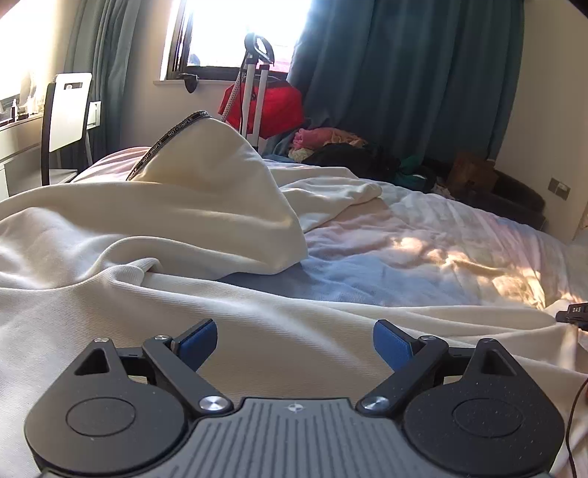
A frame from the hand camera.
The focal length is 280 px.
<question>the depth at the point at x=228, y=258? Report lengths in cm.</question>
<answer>27.1 cm</answer>
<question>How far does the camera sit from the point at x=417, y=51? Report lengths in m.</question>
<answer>1.268 m</answer>
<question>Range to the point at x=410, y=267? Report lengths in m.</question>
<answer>0.370 m</answer>
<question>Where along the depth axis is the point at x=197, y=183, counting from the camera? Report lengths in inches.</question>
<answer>14.2 in</answer>
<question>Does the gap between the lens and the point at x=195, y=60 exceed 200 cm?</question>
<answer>no</answer>
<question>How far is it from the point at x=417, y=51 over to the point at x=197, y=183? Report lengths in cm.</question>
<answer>165.2 cm</answer>
